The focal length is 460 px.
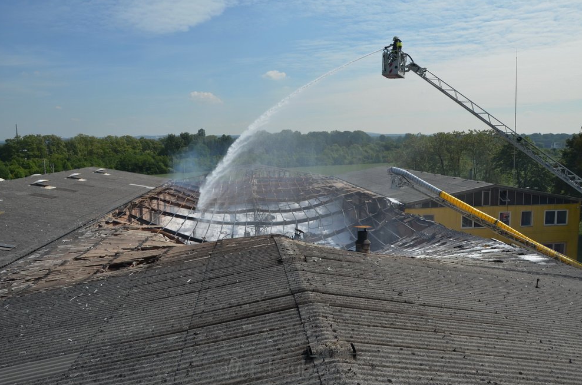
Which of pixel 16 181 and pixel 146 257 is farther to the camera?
pixel 16 181

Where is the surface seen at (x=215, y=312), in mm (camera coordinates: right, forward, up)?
(-1312, 7923, -2087)

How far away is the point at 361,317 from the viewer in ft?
24.4

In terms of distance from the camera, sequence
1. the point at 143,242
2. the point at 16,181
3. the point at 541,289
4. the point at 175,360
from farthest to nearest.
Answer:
the point at 16,181 > the point at 143,242 > the point at 541,289 > the point at 175,360

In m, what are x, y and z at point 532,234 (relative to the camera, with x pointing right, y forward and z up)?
(16.72, 31.94, -2.88)

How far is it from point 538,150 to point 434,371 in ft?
67.1

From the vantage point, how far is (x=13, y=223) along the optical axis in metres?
17.1

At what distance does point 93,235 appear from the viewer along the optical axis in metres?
16.4

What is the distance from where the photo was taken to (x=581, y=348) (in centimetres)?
771

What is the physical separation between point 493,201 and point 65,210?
26.1 metres

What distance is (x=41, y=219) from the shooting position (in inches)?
717

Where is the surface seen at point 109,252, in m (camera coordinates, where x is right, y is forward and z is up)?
(-5.56, 13.97, -1.85)

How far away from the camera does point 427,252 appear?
15157mm

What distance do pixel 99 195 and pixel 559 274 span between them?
22.4 metres

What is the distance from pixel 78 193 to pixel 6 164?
46.5 m

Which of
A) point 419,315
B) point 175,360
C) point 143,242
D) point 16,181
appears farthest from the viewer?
point 16,181

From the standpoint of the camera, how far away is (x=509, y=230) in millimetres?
17177

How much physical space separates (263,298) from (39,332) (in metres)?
4.28

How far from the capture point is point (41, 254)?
14.1 m

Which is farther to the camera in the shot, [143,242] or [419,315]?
[143,242]

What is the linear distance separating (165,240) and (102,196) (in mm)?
9759

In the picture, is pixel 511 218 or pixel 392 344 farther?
pixel 511 218

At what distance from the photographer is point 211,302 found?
841 centimetres
